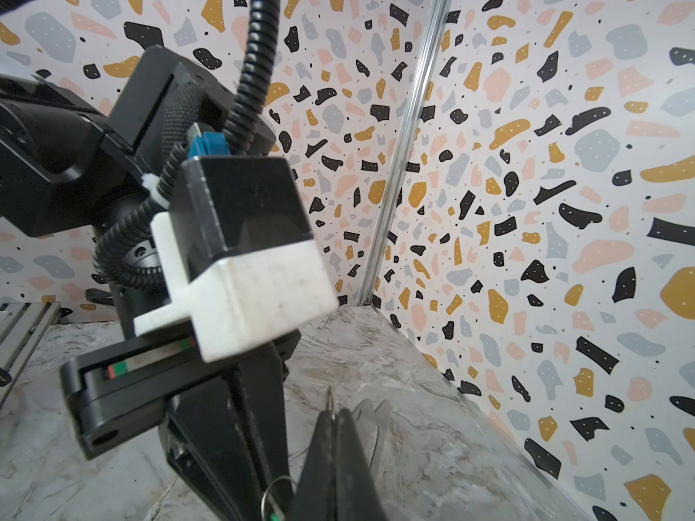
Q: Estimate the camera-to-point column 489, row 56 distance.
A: 0.613 meters.
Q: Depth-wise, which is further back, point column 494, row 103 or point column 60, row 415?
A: Point column 494, row 103.
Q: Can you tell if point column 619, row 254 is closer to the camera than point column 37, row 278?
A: Yes.
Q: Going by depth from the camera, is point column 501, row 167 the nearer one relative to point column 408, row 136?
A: Yes.
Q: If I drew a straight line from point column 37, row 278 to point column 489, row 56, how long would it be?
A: 0.980 meters.
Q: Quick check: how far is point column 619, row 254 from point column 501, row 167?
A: 0.236 meters.
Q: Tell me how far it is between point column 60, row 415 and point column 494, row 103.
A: 0.863 meters.
